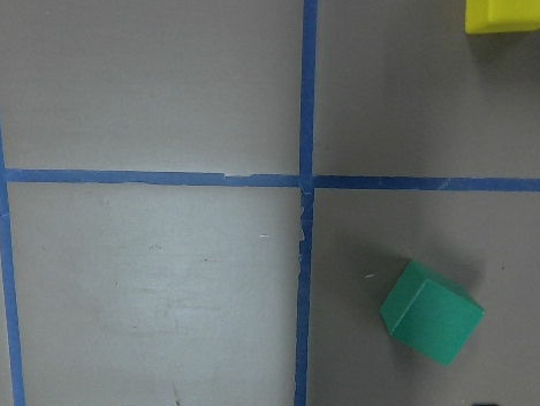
From the look of it, point <207, 386> is 441 millimetres from the camera.
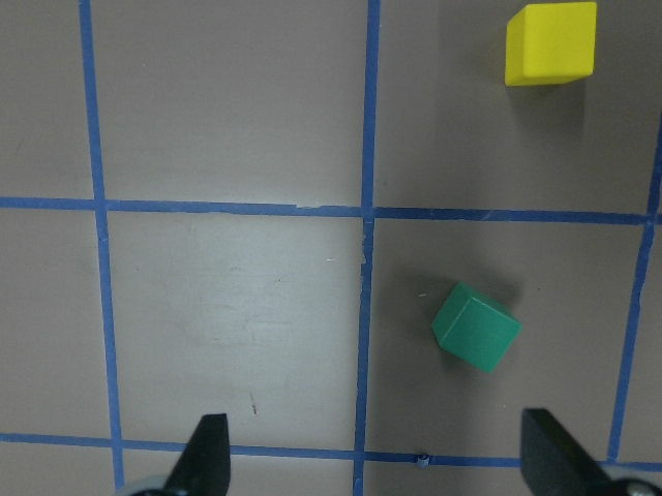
From the look of it, point <137, 389> is 463 millimetres from the camera.
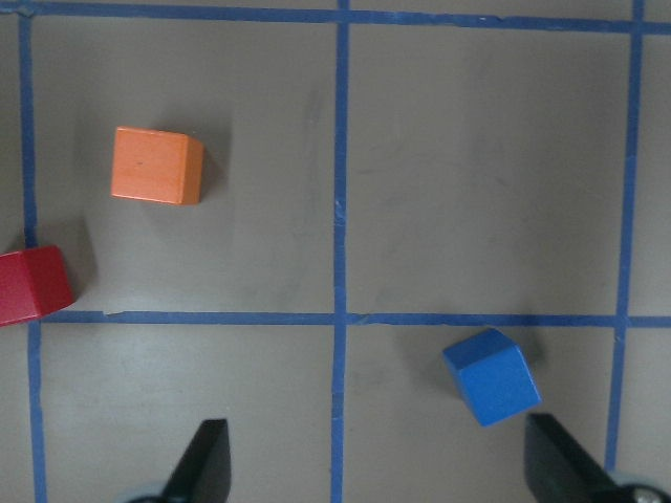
From the look of it, point <265, 31> is 376 millimetres from the camera.
